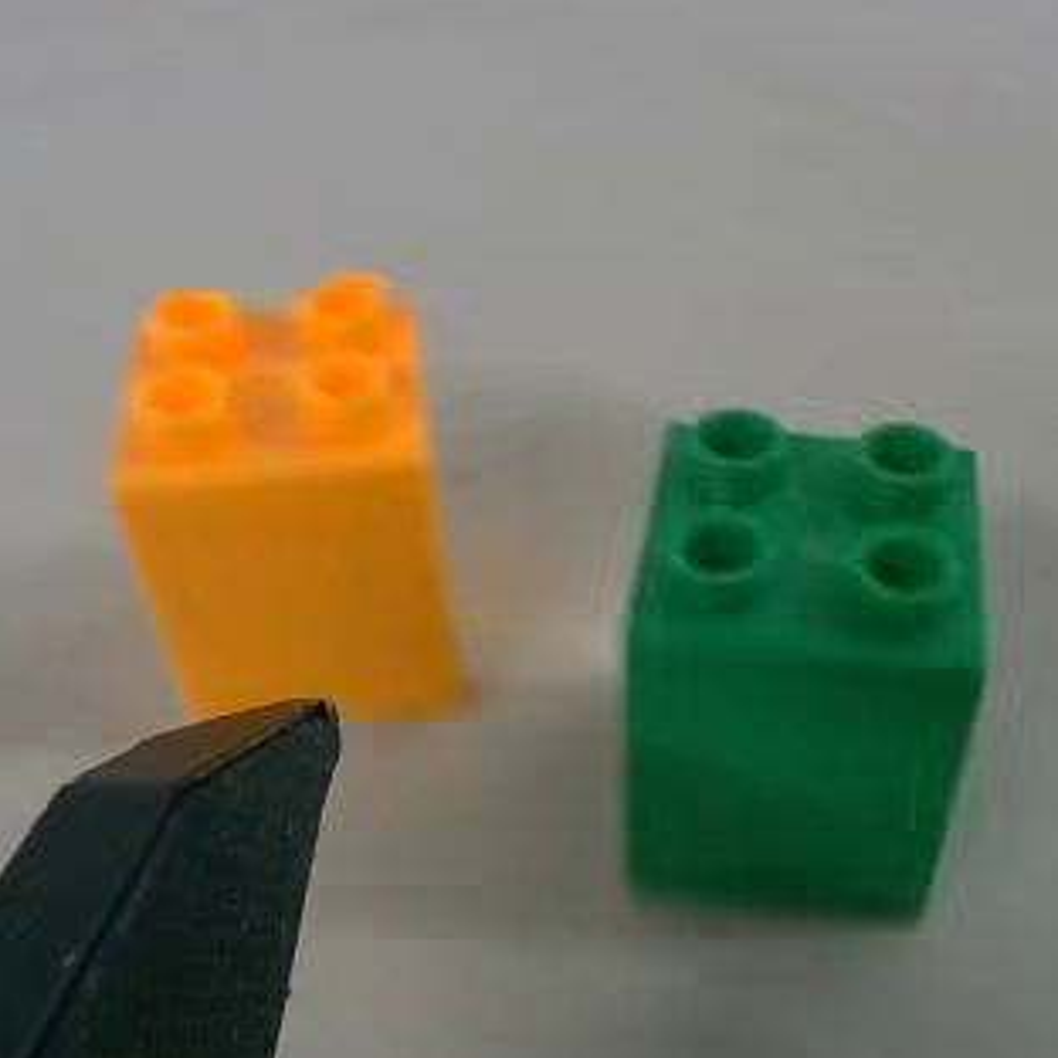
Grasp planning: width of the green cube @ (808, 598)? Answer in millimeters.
around 31 mm

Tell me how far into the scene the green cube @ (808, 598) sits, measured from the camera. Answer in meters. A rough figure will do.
around 0.12 m

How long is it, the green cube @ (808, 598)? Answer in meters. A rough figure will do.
around 0.05 m

